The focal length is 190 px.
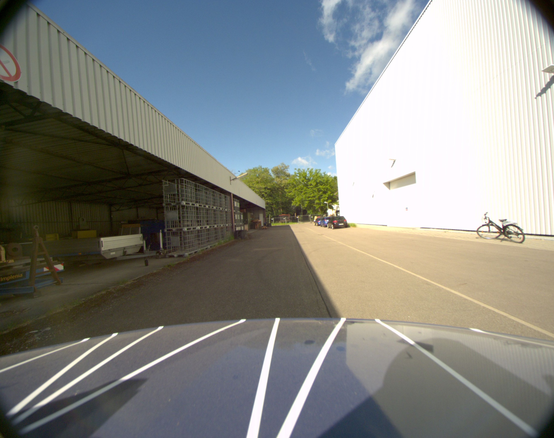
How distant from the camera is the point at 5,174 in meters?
9.86

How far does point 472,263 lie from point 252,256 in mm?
7740

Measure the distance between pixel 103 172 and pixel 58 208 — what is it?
29.4 ft

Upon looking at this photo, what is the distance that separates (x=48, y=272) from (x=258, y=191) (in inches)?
2054

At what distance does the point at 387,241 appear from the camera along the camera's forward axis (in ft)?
36.3

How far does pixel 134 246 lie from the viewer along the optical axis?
761 centimetres

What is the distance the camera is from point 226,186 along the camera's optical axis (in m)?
14.7

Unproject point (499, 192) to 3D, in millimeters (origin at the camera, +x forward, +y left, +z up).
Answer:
(8964, -10219, 1319)

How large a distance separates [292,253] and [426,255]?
5.22m

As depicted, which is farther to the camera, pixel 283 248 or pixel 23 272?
pixel 283 248

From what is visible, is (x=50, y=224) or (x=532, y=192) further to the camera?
(x=50, y=224)

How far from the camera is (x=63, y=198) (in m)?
15.6

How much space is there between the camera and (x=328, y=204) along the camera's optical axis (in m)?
54.1

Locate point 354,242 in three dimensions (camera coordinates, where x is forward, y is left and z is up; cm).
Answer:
(1212, -478, -131)

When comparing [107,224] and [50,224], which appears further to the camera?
[107,224]

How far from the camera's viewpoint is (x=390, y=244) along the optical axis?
32.6 feet

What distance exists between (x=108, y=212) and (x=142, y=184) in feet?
29.9

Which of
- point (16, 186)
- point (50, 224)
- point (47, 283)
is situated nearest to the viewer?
point (47, 283)

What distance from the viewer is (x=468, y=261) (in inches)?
238

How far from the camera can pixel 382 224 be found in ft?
66.6

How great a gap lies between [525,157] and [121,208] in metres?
31.5

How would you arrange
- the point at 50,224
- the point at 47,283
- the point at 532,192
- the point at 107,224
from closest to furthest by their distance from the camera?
the point at 47,283
the point at 532,192
the point at 50,224
the point at 107,224

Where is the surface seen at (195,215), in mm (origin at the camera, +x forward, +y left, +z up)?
(10696, 4534, 337)
